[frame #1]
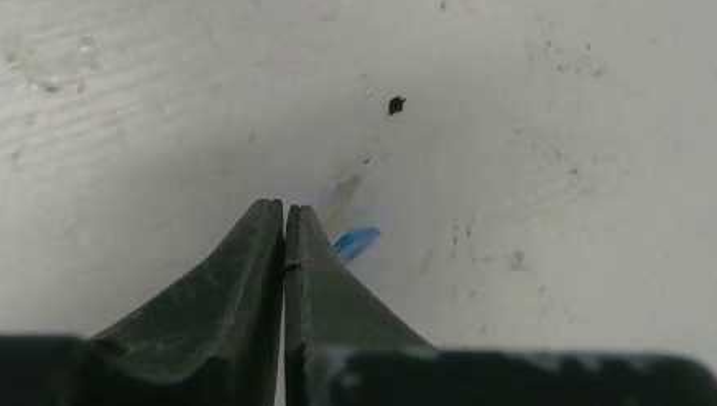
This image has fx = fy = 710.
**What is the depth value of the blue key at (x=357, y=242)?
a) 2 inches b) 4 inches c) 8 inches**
c) 8 inches

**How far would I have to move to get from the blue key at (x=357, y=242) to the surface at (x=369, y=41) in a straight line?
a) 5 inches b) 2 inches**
b) 2 inches

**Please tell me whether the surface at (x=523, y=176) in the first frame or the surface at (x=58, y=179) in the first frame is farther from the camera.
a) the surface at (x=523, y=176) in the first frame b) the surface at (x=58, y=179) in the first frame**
a) the surface at (x=523, y=176) in the first frame

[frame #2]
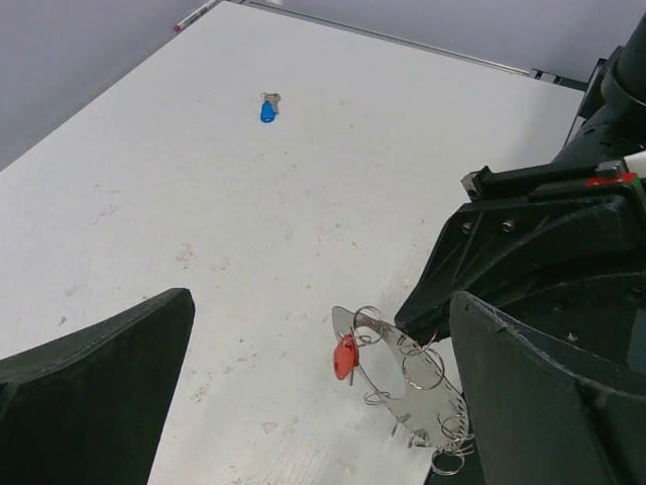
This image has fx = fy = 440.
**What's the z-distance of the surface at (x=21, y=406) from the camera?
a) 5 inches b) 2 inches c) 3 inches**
c) 3 inches

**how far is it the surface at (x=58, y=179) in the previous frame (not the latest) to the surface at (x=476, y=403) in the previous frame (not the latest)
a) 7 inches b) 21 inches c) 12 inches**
a) 7 inches

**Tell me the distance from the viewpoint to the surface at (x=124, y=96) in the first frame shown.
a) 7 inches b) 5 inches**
a) 7 inches

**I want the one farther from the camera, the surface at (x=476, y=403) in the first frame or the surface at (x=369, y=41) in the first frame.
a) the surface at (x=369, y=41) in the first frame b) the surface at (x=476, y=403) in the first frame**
a) the surface at (x=369, y=41) in the first frame

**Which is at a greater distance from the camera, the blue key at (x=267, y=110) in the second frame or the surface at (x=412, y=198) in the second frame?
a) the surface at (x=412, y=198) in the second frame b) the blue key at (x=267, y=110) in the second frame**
b) the blue key at (x=267, y=110) in the second frame

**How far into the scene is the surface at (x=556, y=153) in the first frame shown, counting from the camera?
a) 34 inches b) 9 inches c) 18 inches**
b) 9 inches

